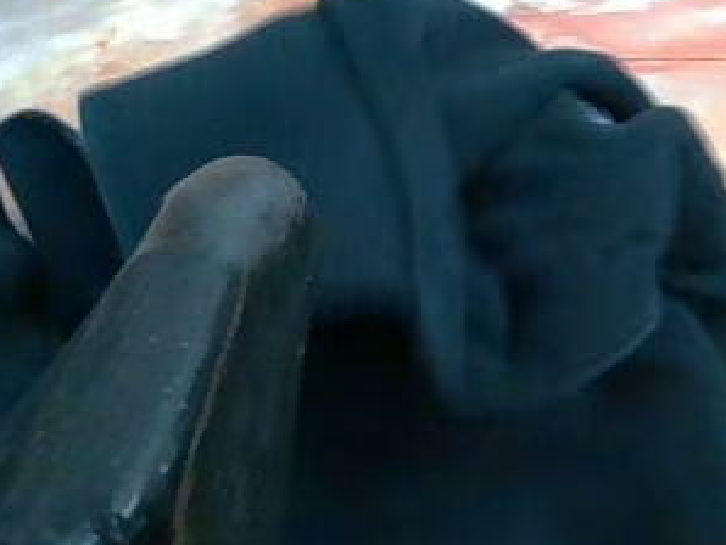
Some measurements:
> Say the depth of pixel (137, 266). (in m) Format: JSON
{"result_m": 0.074}
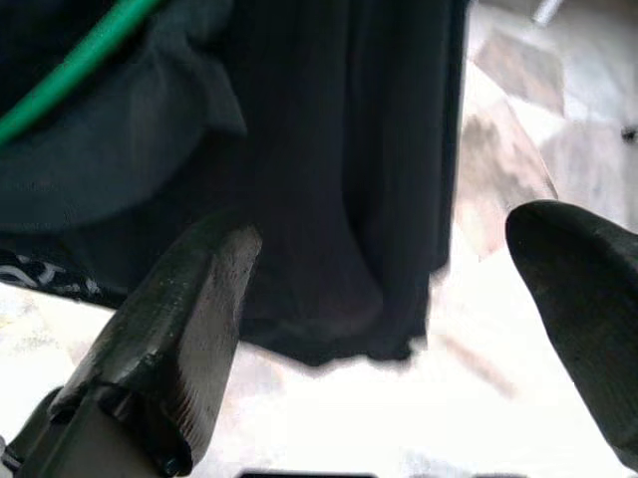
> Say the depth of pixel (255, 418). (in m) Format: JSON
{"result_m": 0.685}
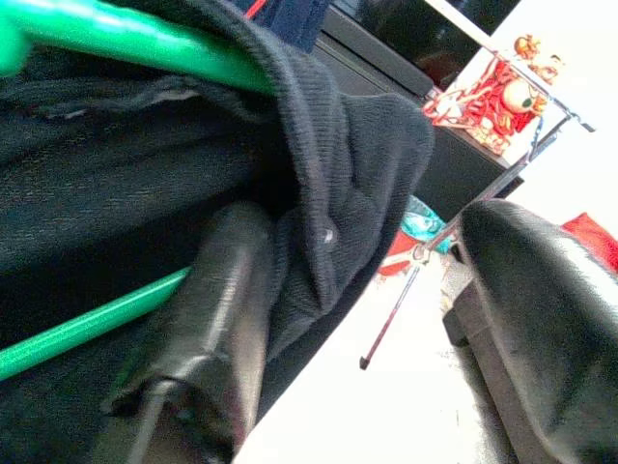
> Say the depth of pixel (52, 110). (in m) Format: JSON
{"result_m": 0.072}
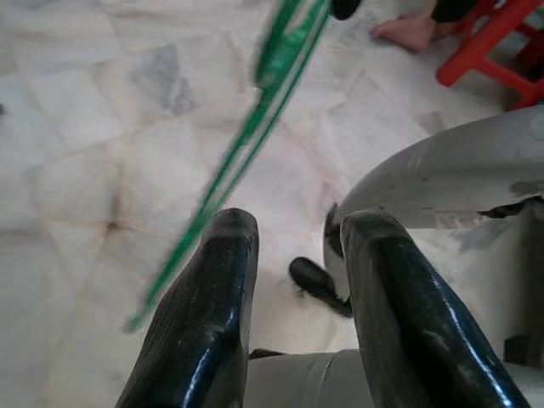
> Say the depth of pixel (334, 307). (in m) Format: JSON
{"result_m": 0.792}
